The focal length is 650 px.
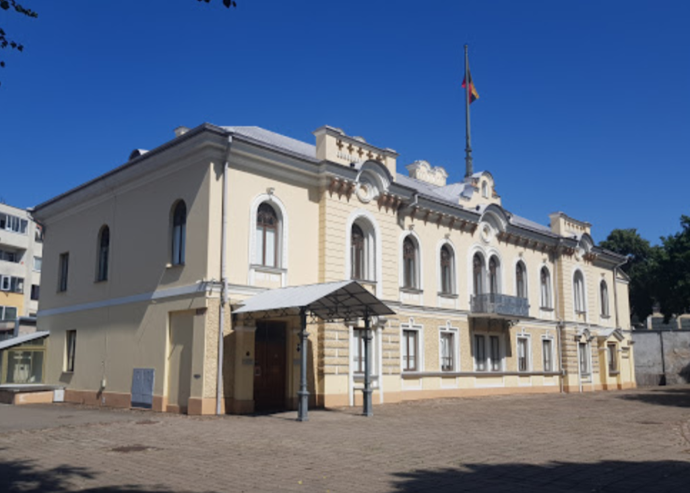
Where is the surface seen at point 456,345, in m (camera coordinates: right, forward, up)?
(4.62, 27.00, -4.12)

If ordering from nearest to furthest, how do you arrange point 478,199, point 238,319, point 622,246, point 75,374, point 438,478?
point 438,478 → point 238,319 → point 75,374 → point 478,199 → point 622,246

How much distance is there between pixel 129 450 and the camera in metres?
11.4

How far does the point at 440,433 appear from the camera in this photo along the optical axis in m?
14.3

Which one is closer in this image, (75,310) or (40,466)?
(40,466)

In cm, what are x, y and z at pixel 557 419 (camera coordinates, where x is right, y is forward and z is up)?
(581, 1780, -474)

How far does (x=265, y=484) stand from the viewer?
8453 mm

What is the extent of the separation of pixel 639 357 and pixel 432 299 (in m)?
23.2

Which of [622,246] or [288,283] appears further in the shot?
[622,246]

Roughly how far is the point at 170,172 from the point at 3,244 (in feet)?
133

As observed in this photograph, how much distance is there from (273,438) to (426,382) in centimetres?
1310

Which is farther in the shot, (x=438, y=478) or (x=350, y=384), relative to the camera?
(x=350, y=384)

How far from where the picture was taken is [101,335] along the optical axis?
22.7 meters

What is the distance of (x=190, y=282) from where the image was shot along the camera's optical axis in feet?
62.7

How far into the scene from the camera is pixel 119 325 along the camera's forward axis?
2177cm

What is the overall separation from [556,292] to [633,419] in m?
15.7

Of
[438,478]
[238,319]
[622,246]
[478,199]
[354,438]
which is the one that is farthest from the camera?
[622,246]

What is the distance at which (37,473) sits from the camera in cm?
913

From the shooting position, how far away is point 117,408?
2067cm

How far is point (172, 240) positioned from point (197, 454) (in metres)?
10.6

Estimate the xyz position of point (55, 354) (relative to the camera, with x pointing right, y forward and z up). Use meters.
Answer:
(-11.30, 25.44, -4.22)

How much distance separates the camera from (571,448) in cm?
1210

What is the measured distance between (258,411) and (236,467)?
10.0 metres
